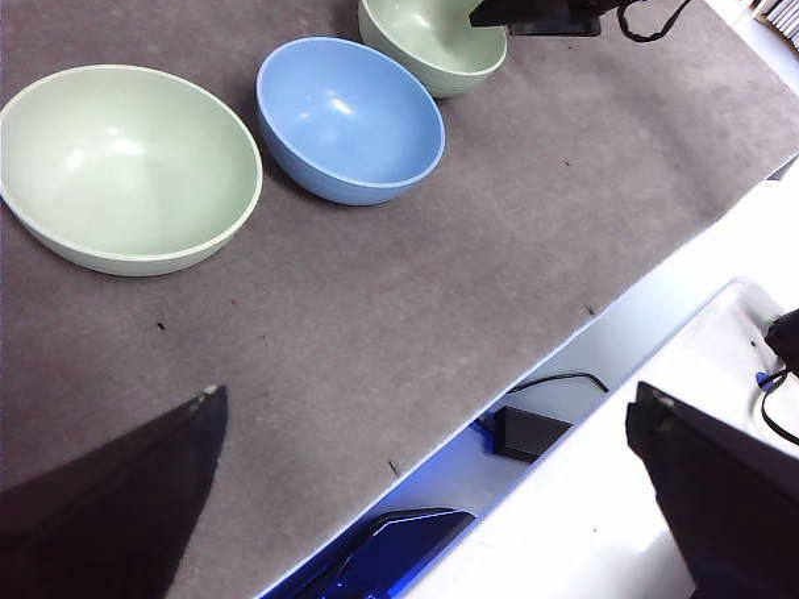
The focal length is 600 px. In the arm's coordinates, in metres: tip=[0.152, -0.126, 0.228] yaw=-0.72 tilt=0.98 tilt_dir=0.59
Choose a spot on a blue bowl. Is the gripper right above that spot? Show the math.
Blue bowl: pixel (352, 128)
Going straight down, the gripper lands at: (273, 559)
Error right in the picture ≈ 0.016 m
Error up in the picture ≈ 0.314 m
Picture right, in the arm's axes = (cos(yaw), sin(yaw)) = (cos(-0.72), sin(-0.72)) = (0.752, -0.659)
Picture up, in the arm's axes = (-sin(yaw), cos(yaw)) = (0.659, 0.752)
Move = error right · picture right + error up · picture up = 0.016 · (0.752, -0.659) + 0.314 · (0.659, 0.752) = (0.219, 0.226) m
Goal = tip + move = (0.152, -0.126) + (0.219, 0.226) = (0.371, 0.100) m
Length of the move = √(0.219² + 0.226²) = 0.315 m
Lined up (within 0.02 m)? 0.315 ≥ 0.02, so no
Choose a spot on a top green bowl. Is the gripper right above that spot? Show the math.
Top green bowl: pixel (133, 174)
Going straight down, the gripper lands at: (273, 559)
Error right in the picture ≈ -0.120 m
Error up in the picture ≈ 0.215 m
Picture right, in the arm's axes = (cos(yaw), sin(yaw)) = (cos(-0.72), sin(-0.72)) = (0.752, -0.659)
Picture up, in the arm's axes = (-sin(yaw), cos(yaw)) = (0.659, 0.752)
Move = error right · picture right + error up · picture up = -0.120 · (0.752, -0.659) + 0.215 · (0.659, 0.752) = (0.051, 0.241) m
Goal = tip + move = (0.152, -0.126) + (0.051, 0.241) = (0.203, 0.115) m
Length of the move = √(0.051² + 0.241²) = 0.246 m
Lined up (within 0.02 m)? 0.246 ≥ 0.02, so no
